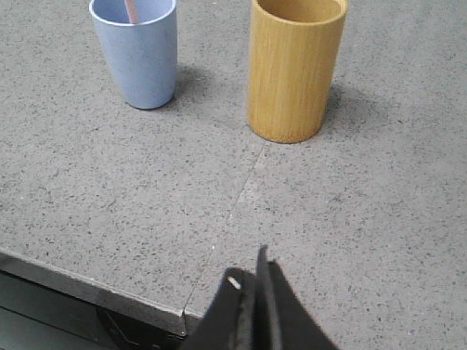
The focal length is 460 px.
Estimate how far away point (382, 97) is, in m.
0.515
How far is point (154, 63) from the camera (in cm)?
43.8
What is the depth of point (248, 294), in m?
0.097
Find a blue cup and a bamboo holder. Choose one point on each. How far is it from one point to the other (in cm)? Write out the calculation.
Blue cup: at (141, 49), depth ≈ 41.9 cm
Bamboo holder: at (298, 14), depth ≈ 43.2 cm
Offset in the image plane ≈ 14.9 cm
Depth offset = 43.2 − 41.9 = 1.3 cm
Distance = √(offset in the image plane² + depth offset²) = √(14.9² + 1.3²) = 15.0 cm
